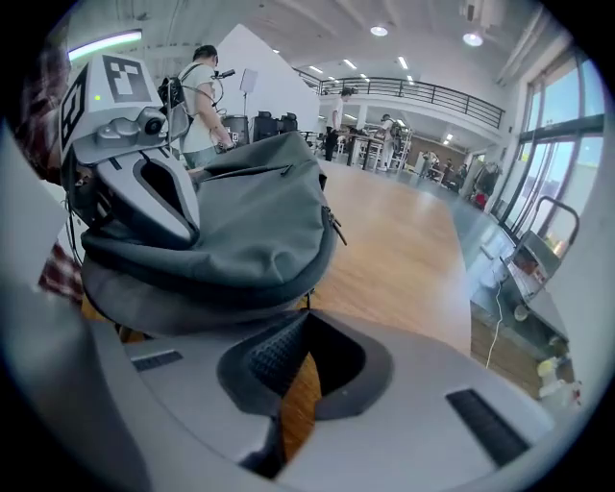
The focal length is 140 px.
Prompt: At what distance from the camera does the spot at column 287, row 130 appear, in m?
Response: 2.96

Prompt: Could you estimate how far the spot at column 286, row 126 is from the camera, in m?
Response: 2.92

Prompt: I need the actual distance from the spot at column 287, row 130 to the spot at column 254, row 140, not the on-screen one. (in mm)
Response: 836

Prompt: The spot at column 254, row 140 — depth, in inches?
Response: 111

